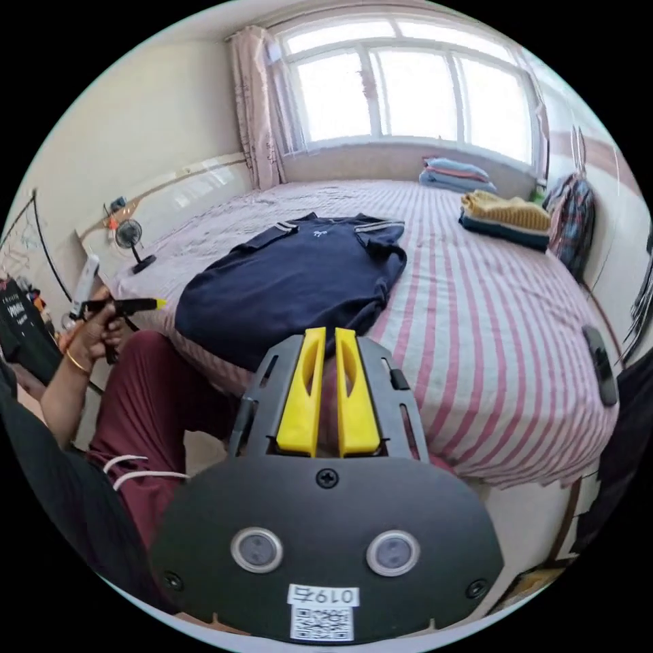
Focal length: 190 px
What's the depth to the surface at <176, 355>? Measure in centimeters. about 51.1 cm
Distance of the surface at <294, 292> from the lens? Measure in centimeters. about 44.0 cm
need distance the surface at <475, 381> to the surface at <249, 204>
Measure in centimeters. about 218.6 cm
